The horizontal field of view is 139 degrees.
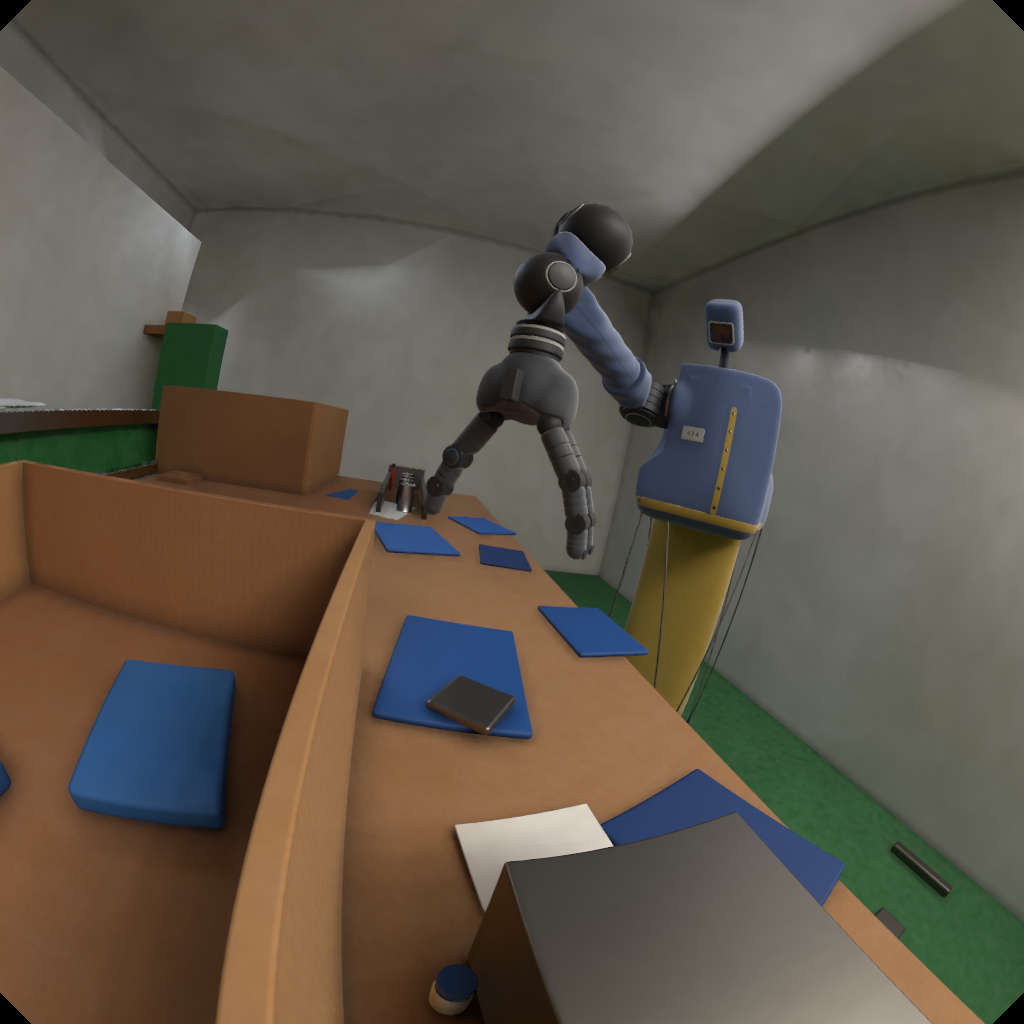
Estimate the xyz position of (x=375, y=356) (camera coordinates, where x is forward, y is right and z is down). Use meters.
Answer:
(3.233, -1.134, -1.292)

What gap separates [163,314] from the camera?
201.4 centimetres

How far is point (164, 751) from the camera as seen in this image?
0.799ft

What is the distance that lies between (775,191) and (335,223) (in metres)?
3.378

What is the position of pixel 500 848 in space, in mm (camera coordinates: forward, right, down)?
(292, -10, 298)

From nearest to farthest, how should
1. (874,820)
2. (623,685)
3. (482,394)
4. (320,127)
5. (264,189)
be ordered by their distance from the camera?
1. (482,394)
2. (623,685)
3. (874,820)
4. (320,127)
5. (264,189)

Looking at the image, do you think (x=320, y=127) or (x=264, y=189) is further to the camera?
(x=264, y=189)

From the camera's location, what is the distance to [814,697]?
159.3cm

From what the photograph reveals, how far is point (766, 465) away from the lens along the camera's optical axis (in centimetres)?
102.3

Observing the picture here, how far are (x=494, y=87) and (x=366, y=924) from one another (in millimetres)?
2658

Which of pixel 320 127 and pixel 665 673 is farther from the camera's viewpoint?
pixel 320 127

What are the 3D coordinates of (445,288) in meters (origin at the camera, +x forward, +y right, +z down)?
(3.242, -0.568, -1.909)

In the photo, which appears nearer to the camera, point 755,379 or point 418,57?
point 755,379

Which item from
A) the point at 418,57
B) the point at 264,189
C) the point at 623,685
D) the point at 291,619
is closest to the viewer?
the point at 291,619

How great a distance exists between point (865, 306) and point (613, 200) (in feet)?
5.683

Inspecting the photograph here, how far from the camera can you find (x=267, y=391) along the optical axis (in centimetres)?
306.4

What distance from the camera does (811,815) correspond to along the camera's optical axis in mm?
1055

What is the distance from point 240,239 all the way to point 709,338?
12.826ft

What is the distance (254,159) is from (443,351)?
228.0cm

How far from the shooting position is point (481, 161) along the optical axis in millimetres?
2044

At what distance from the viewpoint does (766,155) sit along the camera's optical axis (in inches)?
52.40

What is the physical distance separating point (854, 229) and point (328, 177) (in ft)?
11.540

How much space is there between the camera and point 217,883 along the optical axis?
0.557 feet
